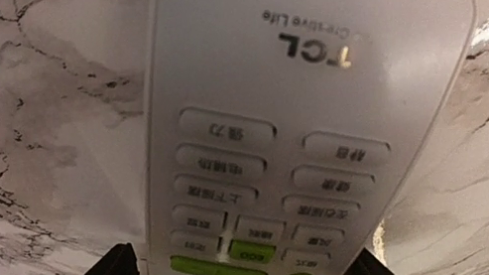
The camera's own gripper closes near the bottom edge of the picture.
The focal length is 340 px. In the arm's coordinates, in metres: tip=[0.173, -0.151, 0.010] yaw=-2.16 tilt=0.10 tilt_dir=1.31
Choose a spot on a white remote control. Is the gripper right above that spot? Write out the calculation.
White remote control: pixel (309, 44)
Where the gripper would land: (236, 262)
Offset right in the image ~ 0.014 m
Offset up in the image ~ 0.072 m
Image right, in the arm's axes = (cos(yaw), sin(yaw)) = (cos(-2.16), sin(-2.16)) = (-0.556, -0.831)
Image up, in the arm's axes = (-sin(yaw), cos(yaw)) = (0.831, -0.556)
Move = offset right * image right + offset up * image up = 0.014 * (-0.556, -0.831) + 0.072 * (0.831, -0.556) = (0.052, -0.052) m
Goal = tip + move = (0.173, -0.151) + (0.052, -0.052) = (0.225, -0.203) m
Length of the move = sqrt(0.052**2 + (-0.052)**2) = 0.074 m
Lined up (within 0.02 m)? 0.074 >= 0.02, so no
